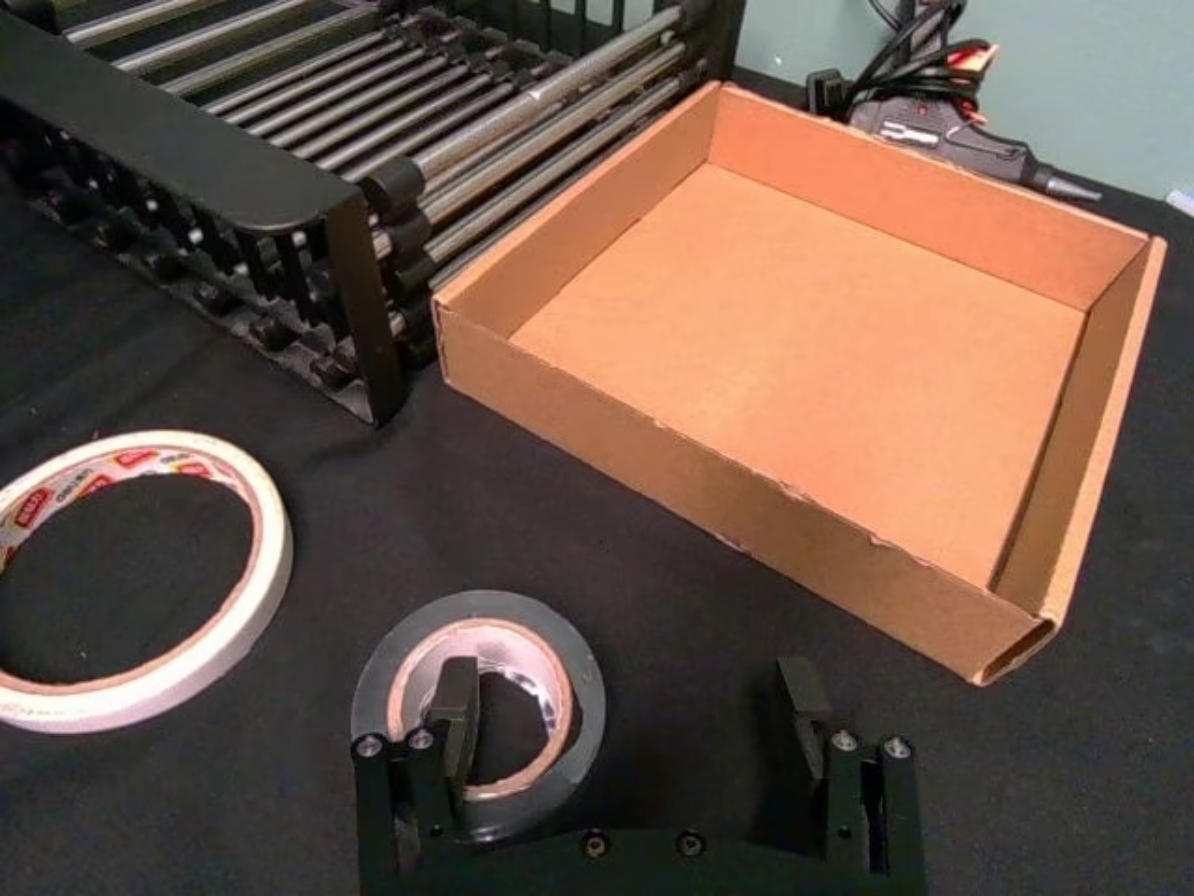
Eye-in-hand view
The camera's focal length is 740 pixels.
- Quick check: width of the brown box seen at <851, 350>? Measure in centimetres. Answer in JSON.
- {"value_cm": 20.2}
- Camera-to-brown box seen at <851, 350> range? Measure in centimetres. Answer in JSON.
- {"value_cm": 29.1}
